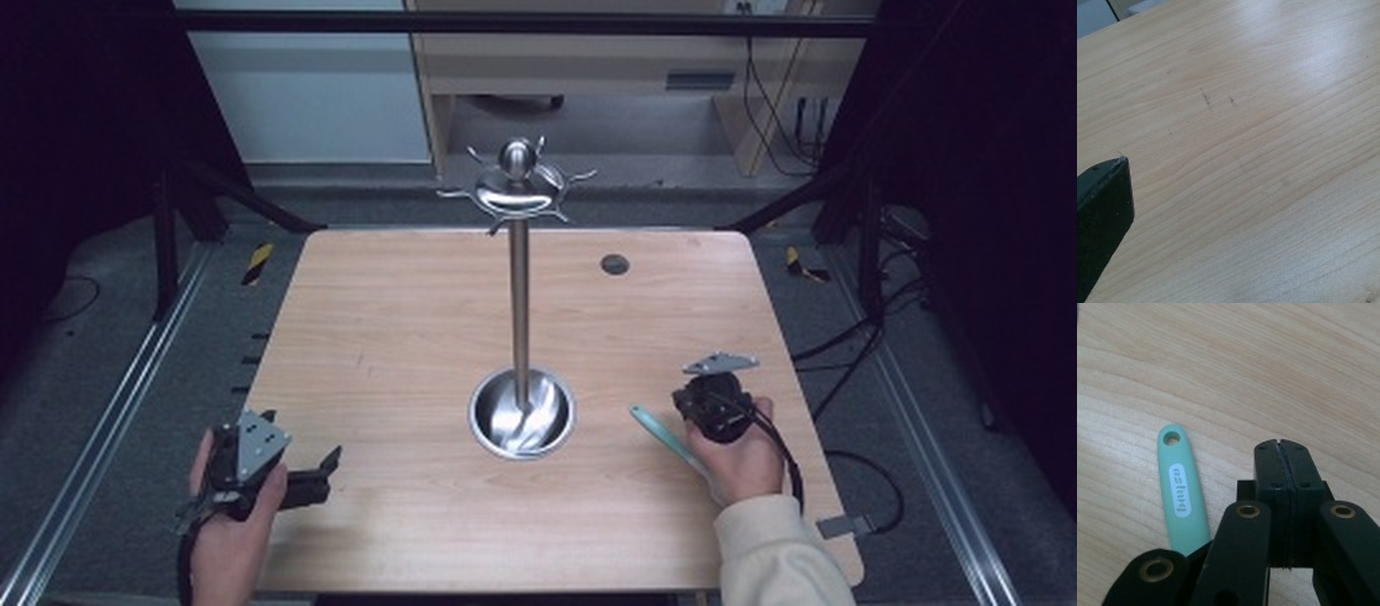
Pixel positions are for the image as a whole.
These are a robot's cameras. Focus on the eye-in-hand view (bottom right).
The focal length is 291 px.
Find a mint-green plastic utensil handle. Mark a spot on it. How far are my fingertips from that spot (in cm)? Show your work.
Where the fingertips would meet: at (1277, 462), depth ≈ 11.2 cm
Mint-green plastic utensil handle: at (1180, 489), depth ≈ 12.8 cm
Forward = object depth - fingertip depth = 12.8 - 11.2 = 1.6 cm
Right of the fingertips ≈ -4.1 cm
Down from the fingertips ≈ 1.3 cm
Straight-line distance = sqrt(forward^2 + right^2 + down^2) = sqrt(1.6^2 + (-4.1)^2 + 1.3^2) = 4.6 cm
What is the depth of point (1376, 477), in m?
0.14
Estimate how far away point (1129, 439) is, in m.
0.14
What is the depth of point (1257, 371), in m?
0.17
